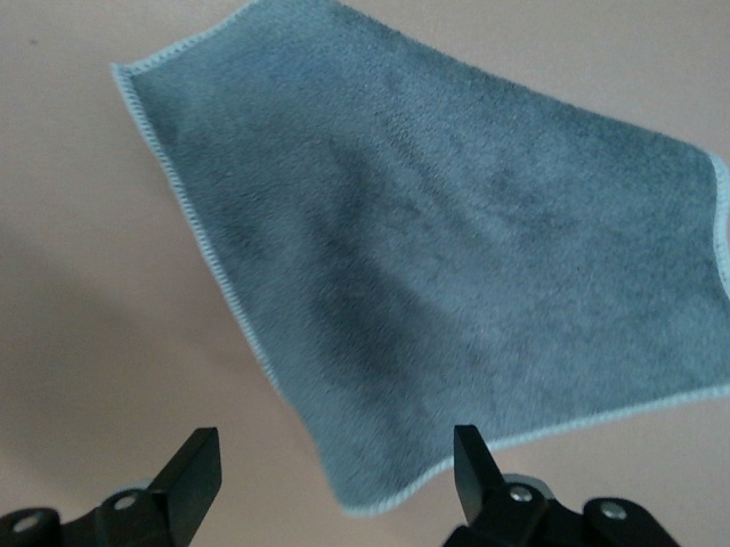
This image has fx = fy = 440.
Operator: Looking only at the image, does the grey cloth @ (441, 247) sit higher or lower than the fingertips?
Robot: The grey cloth @ (441, 247) is higher in the image.
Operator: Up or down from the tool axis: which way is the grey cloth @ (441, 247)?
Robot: Move the gripper up.
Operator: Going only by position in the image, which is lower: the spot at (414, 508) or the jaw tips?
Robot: In the image, the spot at (414, 508) appears lower than the jaw tips.
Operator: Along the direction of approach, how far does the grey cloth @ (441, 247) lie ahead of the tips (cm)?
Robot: About 5.0 cm along the axis.
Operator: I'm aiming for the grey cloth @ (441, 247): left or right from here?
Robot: I'm going with right.
